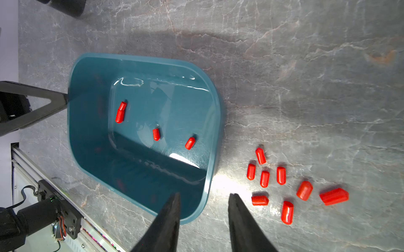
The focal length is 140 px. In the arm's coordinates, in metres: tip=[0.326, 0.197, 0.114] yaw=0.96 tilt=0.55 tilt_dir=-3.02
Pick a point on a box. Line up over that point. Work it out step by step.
Box: at (91, 109)
Going straight down, the gripper lands at: (233, 158)
Error right in the picture ≈ -0.236 m
Error up in the picture ≈ 0.062 m
Picture right, in the arm's axes = (cos(yaw), sin(yaw)) = (cos(0.96), sin(0.96)) = (0.574, 0.819)
Picture up, in the arm's axes = (-sin(yaw), cos(yaw)) = (-0.819, 0.574)
Move = error right · picture right + error up · picture up = -0.236 · (0.574, 0.819) + 0.062 · (-0.819, 0.574) = (-0.186, -0.158) m
Goal = tip + move = (0.326, 0.197) + (-0.186, -0.158) = (0.140, 0.039) m
Distance to move = √((-0.186)² + (-0.158)²) = 0.244 m
Lined up before the move (within 0.02 m)? 0.244 ≥ 0.02, so no
